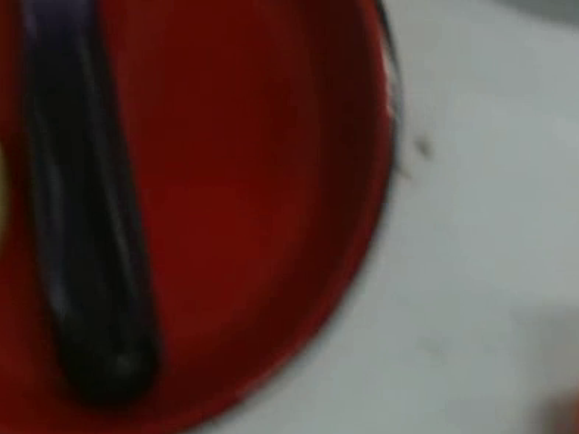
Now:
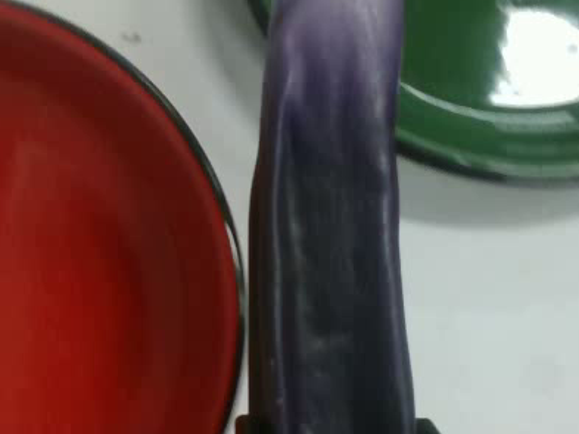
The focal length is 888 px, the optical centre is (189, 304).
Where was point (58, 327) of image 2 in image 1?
[211, 139]
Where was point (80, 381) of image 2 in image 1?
[231, 191]
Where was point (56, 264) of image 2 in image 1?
[210, 77]
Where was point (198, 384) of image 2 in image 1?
[348, 190]
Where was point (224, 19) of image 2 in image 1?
out of view
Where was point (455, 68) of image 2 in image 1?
out of view
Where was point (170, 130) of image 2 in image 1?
out of view
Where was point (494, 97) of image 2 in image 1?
out of view
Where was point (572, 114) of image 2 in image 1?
out of view
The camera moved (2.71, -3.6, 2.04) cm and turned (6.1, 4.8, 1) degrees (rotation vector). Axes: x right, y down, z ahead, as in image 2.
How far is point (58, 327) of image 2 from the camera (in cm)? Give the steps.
Same point in image 1: (211, 139)
Lens distortion: small
Without the rotation = (211, 139) rotated by (-6.1, -4.8, -1) degrees = (135, 235)
Shift in y = 235 - 327 = -92 px
Pixels from centre = 235 - 304 = -69 px
Depth = (focal length × move down - pixels from centre × move ahead) / shift = (888 × (-3.6) - (-69) × 2.04) / (-92) = (-3196.8 - (-140.76)) / (-92) = -3056.04 / (-92) = 33.2 cm
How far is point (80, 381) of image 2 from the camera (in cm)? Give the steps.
Same point in image 1: (231, 191)
Lens distortion: small
Without the rotation = (231, 191) rotated by (-6.1, -4.8, -1) degrees = (155, 286)
Shift in y = 286 - 381 = -95 px
Pixels from centre = 286 - 304 = -18 px
Depth = (focal length × move down - pixels from centre × move ahead) / shift = (888 × (-3.6) - (-18) × 2.04) / (-95) = (-3196.8 - (-36.72)) / (-95) = -3160.08 / (-95) = 33.3 cm
